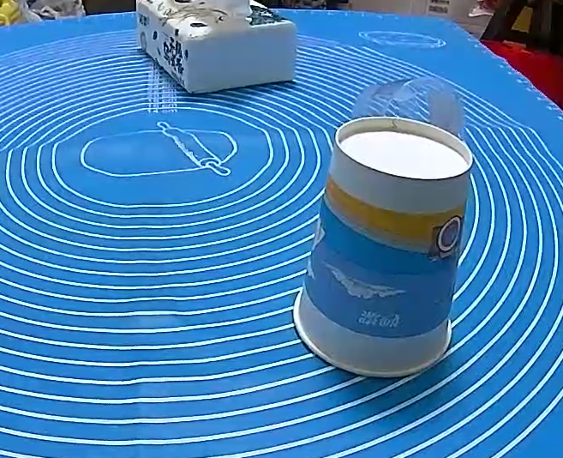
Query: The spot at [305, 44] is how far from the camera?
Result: Around 23.1 in.
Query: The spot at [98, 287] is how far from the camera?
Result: Around 11.1 in.
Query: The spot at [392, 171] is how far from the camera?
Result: Around 8.4 in.
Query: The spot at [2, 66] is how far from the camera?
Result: Around 20.8 in.
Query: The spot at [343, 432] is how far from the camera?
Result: Around 8.8 in.
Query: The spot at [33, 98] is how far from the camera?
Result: Around 18.4 in.
